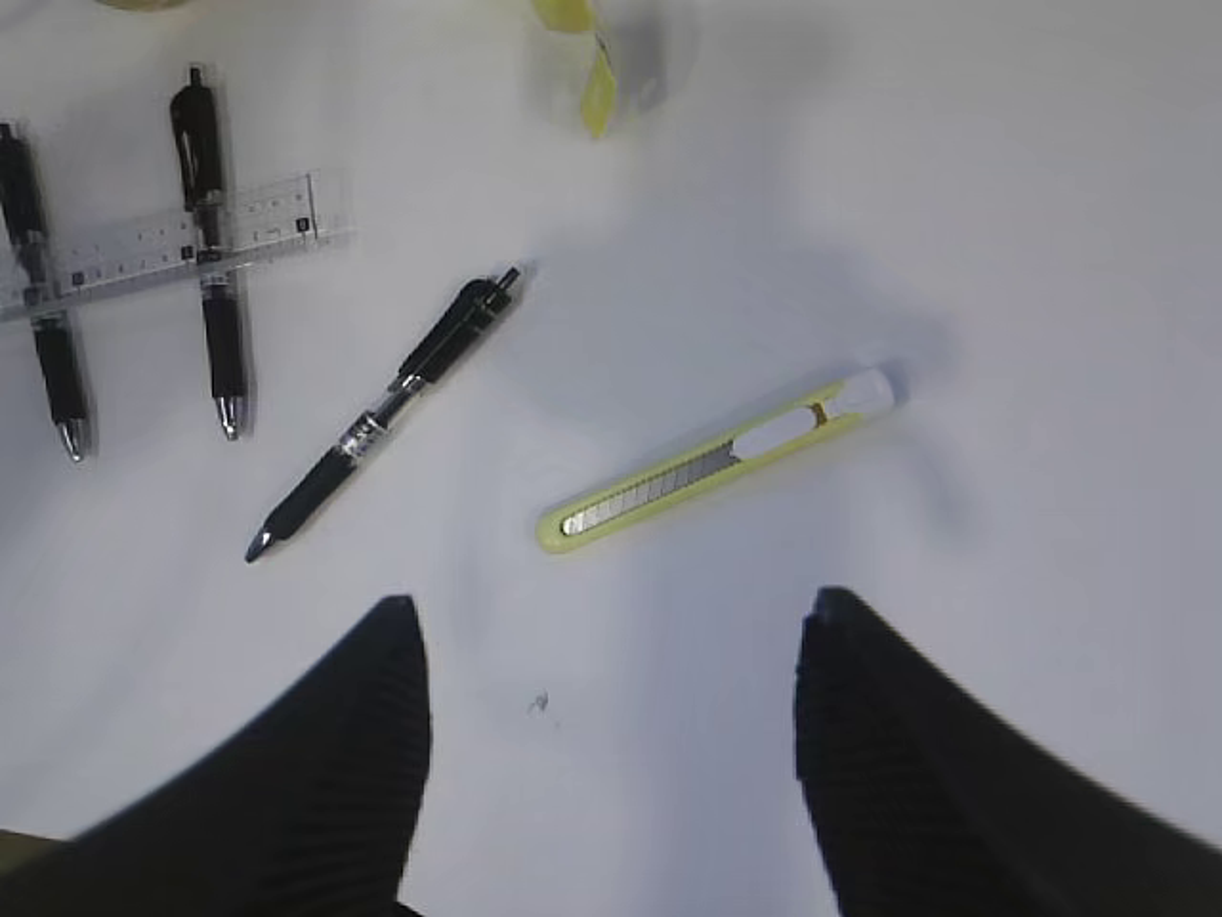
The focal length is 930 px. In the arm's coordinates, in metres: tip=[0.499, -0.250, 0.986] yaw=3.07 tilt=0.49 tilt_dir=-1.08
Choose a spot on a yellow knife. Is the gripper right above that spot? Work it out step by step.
Yellow knife: at (722, 459)
Where the gripper would land: (755, 486)
Offset right in the image ≈ -0.010 m
Offset up in the image ≈ 0.009 m
Image right, in the arm's axes = (cos(yaw), sin(yaw)) = (cos(3.07), sin(3.07)) = (-0.997, 0.072)
Image up, in the arm's axes = (-sin(yaw), cos(yaw)) = (-0.072, -0.997)
Move = offset right × image right + offset up × image up = -0.010 × (-0.997, 0.072) + 0.009 × (-0.072, -0.997) = (0.009, -0.010) m
Goal = tip + move = (0.499, -0.250) + (0.009, -0.010) = (0.508, -0.260) m
Length of the move = √(0.009² + (-0.010)²) = 0.013 m
Lined up (within 0.02 m)? 0.013 < 0.02, so yes
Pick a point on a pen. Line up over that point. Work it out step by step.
Pen: at (382, 411)
Where the gripper would land: (755, 486)
Offset right in the image ≈ -0.133 m
Offset up in the image ≈ 0.027 m
Image right, in the arm's axes = (cos(yaw), sin(yaw)) = (cos(3.07), sin(3.07)) = (-0.997, 0.072)
Image up, in the arm's axes = (-sin(yaw), cos(yaw)) = (-0.072, -0.997)
Move = offset right × image right + offset up × image up = -0.133 × (-0.997, 0.072) + 0.027 × (-0.072, -0.997) = (0.131, -0.036) m
Goal = tip + move = (0.499, -0.250) + (0.131, -0.036) = (0.630, -0.286) m
Length of the move = √(0.131² + (-0.036)²) = 0.136 m
Lined up before moving (within 0.02 m)? 0.136 ≥ 0.02, so no
